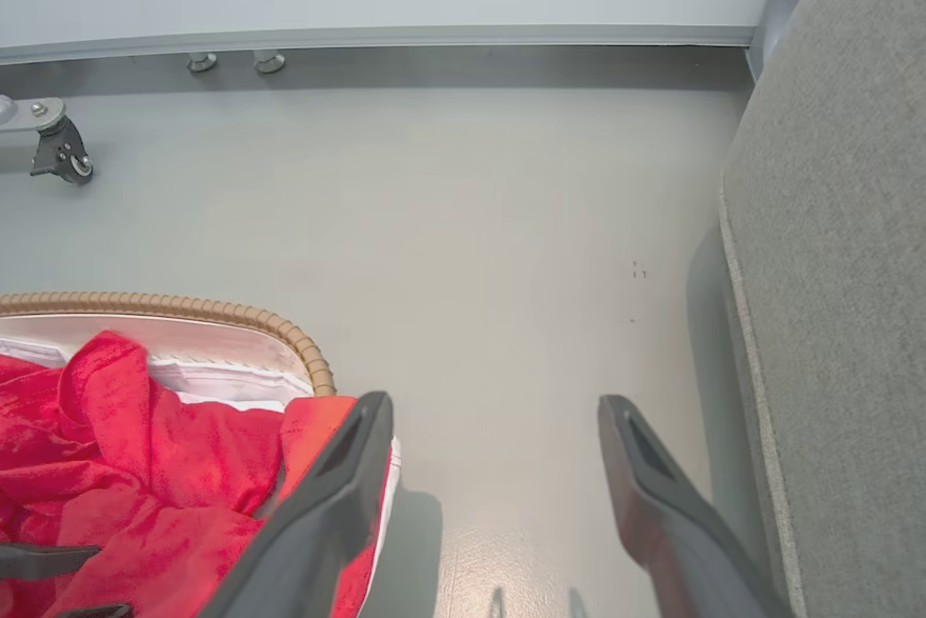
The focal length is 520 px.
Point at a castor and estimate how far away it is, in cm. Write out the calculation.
Position in the image: (59, 158)
Edges: (60, 177), (72, 122)
Span in pixels = √((72 − 60)² + (177 − 122)²) = 56 px
Physical span ≈ 6.1 cm
Depth = focal length × physical span ÷ span in pixels = 520 × 6.1 ÷ 56 = 56.6 cm
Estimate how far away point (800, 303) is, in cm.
23.5
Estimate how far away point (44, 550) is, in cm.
23.3
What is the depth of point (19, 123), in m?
0.51
